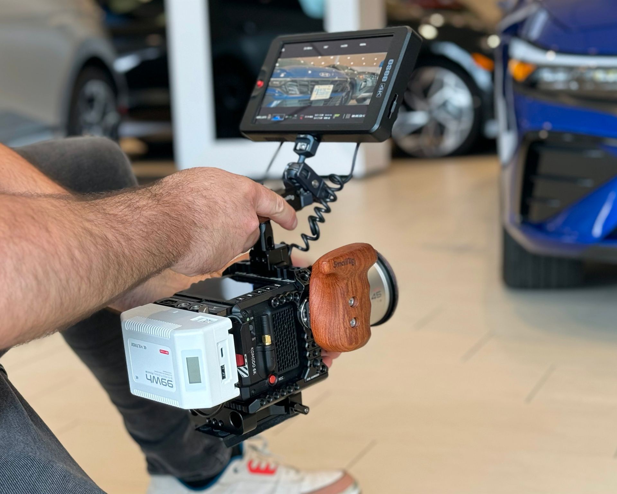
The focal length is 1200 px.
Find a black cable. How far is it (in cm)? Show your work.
Pixel: (325, 204)
Edges: (299, 250), (358, 142)
Apparent size = √((358 - 299)² + (250 - 142)²) = 123 px
Actual size ≈ 11.8 cm
Depth = focal length · actual size / apparent size = 1200 · 11.8 / 123 = 115.1 cm
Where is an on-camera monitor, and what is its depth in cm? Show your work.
Pixel: (324, 82)
Edges: (259, 107), (386, 55)
Apparent size = √((386 - 259)² + (107 - 55)²) = 137 px
Actual size ≈ 13.1 cm
Depth = focal length · actual size / apparent size = 1200 · 13.1 / 137 = 114.7 cm
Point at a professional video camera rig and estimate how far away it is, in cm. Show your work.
Pixel: (263, 293)
Edges: (208, 432), (374, 30)
Apparent size = √((374 - 208)² + (432 - 30)²) = 435 px
Actual size ≈ 37.4 cm
Depth = focal length · actual size / apparent size = 1200 · 37.4 / 435 = 103.2 cm
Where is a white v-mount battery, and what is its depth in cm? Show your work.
Pixel: (179, 357)
Edges: (120, 317), (239, 390)
Apparent size = √((239 - 120)² + (390 - 317)²) = 140 px
Actual size ≈ 11.0 cm
Depth = focal length · actual size / apparent size = 1200 · 11.0 / 140 = 94.3 cm
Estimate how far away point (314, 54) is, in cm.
117.6
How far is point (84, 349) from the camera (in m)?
1.30
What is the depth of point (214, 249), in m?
1.00
